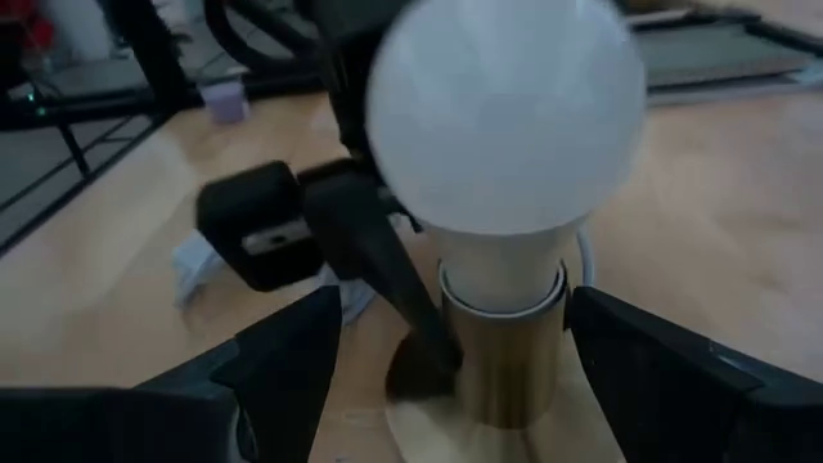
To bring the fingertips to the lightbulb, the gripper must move 0.7 cm right, 5.3 cm up and 1.1 cm back.
